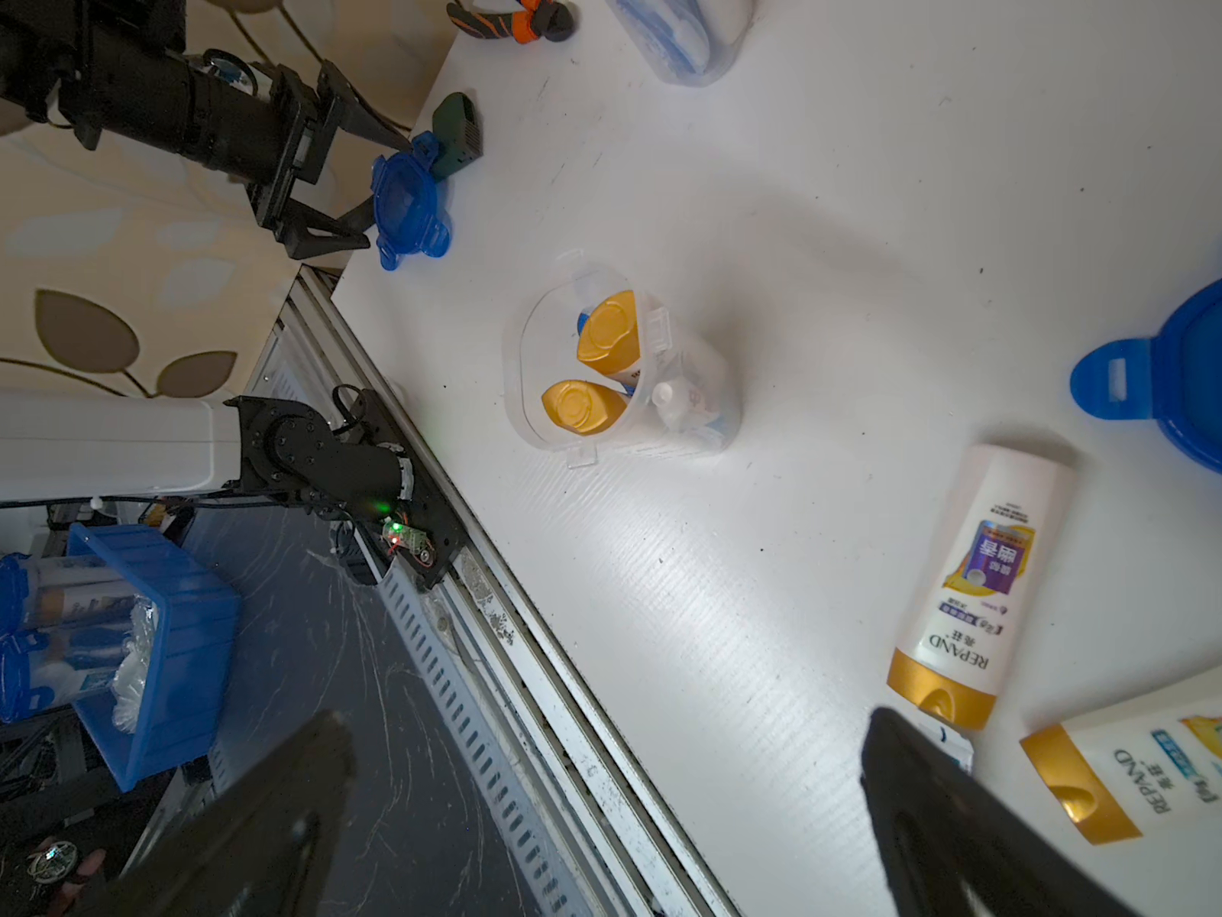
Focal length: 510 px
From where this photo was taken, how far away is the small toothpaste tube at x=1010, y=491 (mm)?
225
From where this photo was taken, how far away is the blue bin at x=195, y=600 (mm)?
569
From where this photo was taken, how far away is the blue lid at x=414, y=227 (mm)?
480
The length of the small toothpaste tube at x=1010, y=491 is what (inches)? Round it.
5
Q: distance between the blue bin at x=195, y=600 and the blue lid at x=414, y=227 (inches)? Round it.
18
